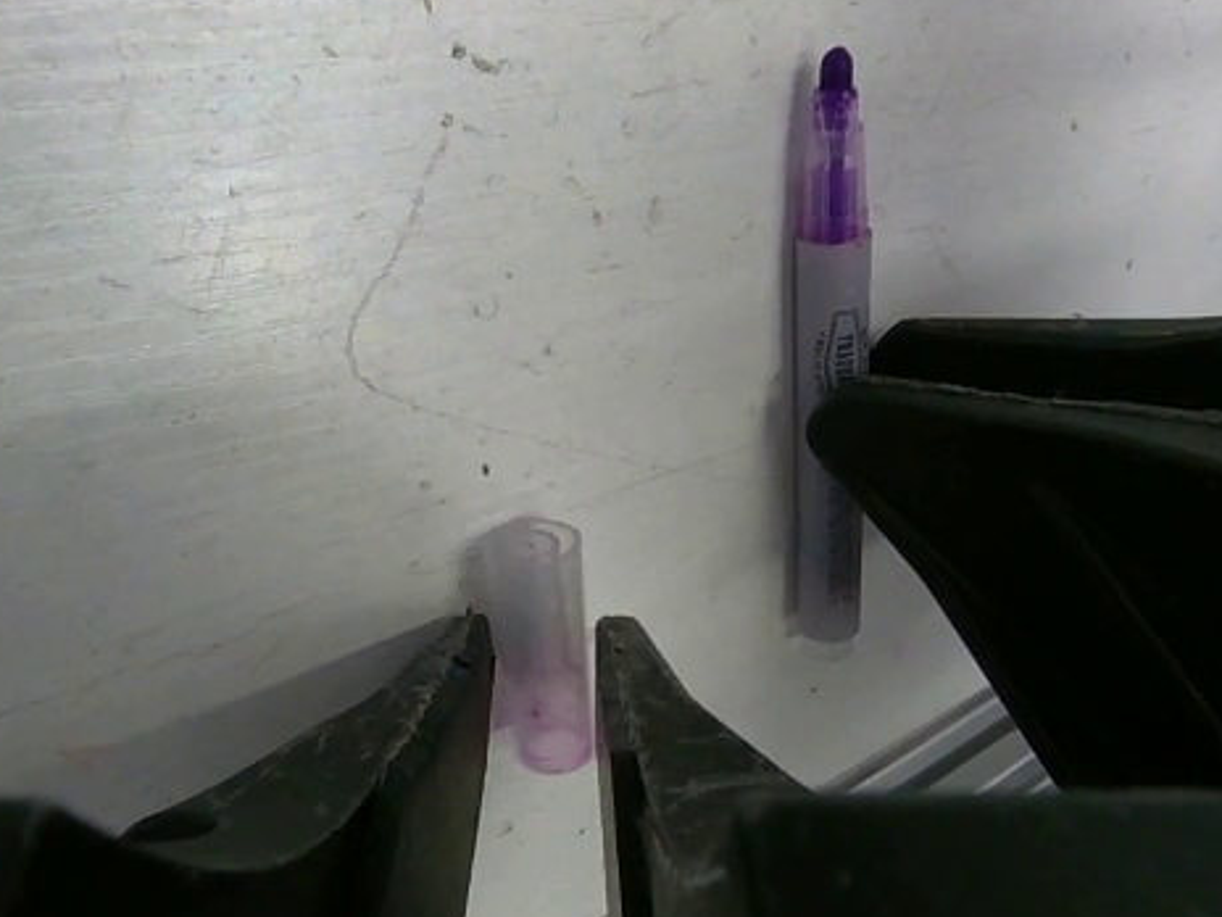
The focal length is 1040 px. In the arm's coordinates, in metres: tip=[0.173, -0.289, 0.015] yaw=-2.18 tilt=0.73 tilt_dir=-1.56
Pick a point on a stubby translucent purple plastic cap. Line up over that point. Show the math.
Stubby translucent purple plastic cap: pixel (530, 557)
Spot straight below the gripper: (527, 630)
Gap right in the picture ≈ 0.003 m
Gap up in the picture ≈ 0.010 m
Picture right, in the arm's axes = (cos(yaw), sin(yaw)) = (cos(-2.18), sin(-2.18)) = (-0.572, -0.820)
Picture up, in the arm's axes = (-sin(yaw), cos(yaw)) = (0.820, -0.572)
Move = gap right · picture right + gap up · picture up = 0.003 · (-0.572, -0.820) + 0.010 · (0.820, -0.572) = (0.006, -0.008) m
Target = tip + move = (0.173, -0.289) + (0.006, -0.008) = (0.179, -0.297) m
Length of the move = √(0.006² + (-0.008)²) = 0.010 m
Lined up to begin with (within 0.02 m)? 0.010 < 0.02, so yes
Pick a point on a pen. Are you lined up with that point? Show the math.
Pen: pixel (836, 235)
Spot straight below the gripper: (527, 630)
Gap right in the picture ≈ 0.052 m
Gap up in the picture ≈ 0.051 m
Picture right, in the arm's axes = (cos(yaw), sin(yaw)) = (cos(-2.18), sin(-2.18)) = (-0.572, -0.820)
Picture up, in the arm's axes = (-sin(yaw), cos(yaw)) = (0.820, -0.572)
Move = gap right · picture right + gap up · picture up = 0.052 · (-0.572, -0.820) + 0.051 · (0.820, -0.572) = (0.012, -0.072) m
Target = tip + move = (0.173, -0.289) + (0.012, -0.072) = (0.185, -0.361) m
Length of the move = √(0.012² + (-0.072)²) = 0.073 m
Lined up (within 0.02 m)? 0.073 ≥ 0.02, so no
